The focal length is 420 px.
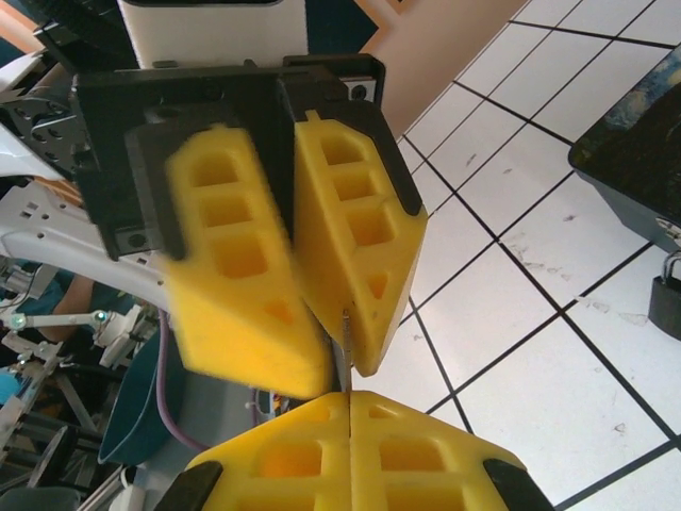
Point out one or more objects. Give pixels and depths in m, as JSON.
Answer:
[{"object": "key", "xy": [347, 339], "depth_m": 0.094}, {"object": "blue swirl-painted box", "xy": [638, 128], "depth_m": 0.229}, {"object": "padlock", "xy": [668, 297], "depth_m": 0.220}]

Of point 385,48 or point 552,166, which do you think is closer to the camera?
point 552,166

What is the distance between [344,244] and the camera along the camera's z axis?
3.75 inches

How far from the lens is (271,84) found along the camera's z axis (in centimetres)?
12.3

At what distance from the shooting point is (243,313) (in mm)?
82

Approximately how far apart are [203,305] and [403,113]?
630mm

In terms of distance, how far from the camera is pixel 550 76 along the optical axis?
433 mm

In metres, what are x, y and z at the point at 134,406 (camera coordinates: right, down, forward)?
(-0.390, 0.277, 0.791)

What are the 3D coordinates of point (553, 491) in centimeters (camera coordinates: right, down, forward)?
(12.2, 13.2, 23.7)

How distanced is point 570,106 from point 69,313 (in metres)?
1.450

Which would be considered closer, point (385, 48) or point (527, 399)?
point (527, 399)

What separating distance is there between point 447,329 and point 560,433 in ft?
0.414

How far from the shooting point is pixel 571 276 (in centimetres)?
29.9

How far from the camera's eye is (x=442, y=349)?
354 mm

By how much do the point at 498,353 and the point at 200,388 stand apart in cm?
54.2

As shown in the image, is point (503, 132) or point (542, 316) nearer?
point (542, 316)

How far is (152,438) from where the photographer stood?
66.1cm

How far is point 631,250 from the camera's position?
27.5 cm
